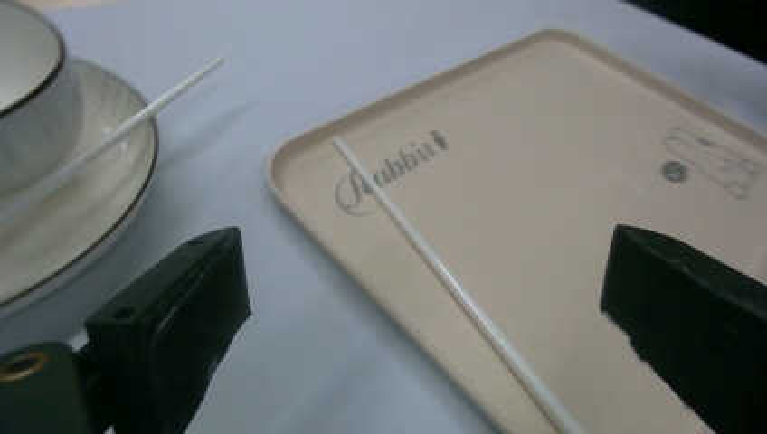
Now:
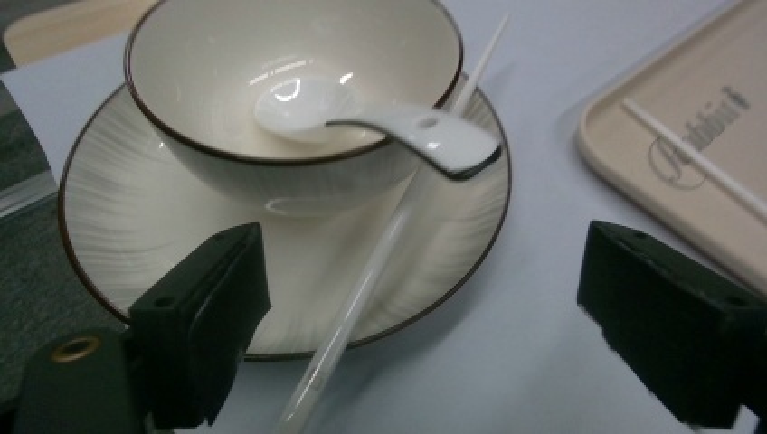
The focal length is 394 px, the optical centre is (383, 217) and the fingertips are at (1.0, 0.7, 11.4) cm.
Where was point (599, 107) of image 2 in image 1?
[302, 142]
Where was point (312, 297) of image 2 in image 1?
out of view
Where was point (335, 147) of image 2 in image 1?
out of view
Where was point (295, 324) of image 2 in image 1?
out of view
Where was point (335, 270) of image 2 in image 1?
out of view
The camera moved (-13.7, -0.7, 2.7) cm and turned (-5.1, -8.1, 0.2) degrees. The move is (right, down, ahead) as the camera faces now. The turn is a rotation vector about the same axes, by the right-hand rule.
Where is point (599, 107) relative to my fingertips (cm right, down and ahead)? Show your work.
Same point in image 1: (302, 142)
Lens distortion: small
With the camera's turn undone = (302, 142) rotated by (5.1, 8.1, -0.2) degrees = (357, 107)
Disparity in x = 357 - 599 = -242 px
Pixels from centre = 357 - 383 = -26 px
Depth = (focal length * move right - pixels from centre * move ahead) / disparity = (394 * (-13.7) - (-26) * 2.7) / (-242) = (-5397.8 - (-70.2)) / (-242) = -5327.6 / (-242) = 22.0 cm
Right of the camera ≈ 12.2 cm
Down from the camera ≈ -6.2 cm
Offset = (right, down, depth) - fingertips = (12.2, -6.2, 22.0) - (1.0, 0.7, 11.4) = (11.2, -6.9, 10.6) cm
Between the fingers? no
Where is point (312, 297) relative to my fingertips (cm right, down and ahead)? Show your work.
Same point in image 1: out of view, so can't triangulate
Depth by eye ≈ 15.6 cm
Right of the camera = (x - centre x) * depth / focal length = (312 - 383) * 15.6 / 394 = -2.8 cm
Down from the camera = (y - centre y) * depth / focal length = (297 - 217) * 15.6 / 394 = 3.2 cm
Offset = (right, down, depth) - fingertips = (-2.8, 3.2, 15.6) - (1.0, 0.7, 11.4) = (-3.8, 2.5, 4.2) cm
Between the fingers? no
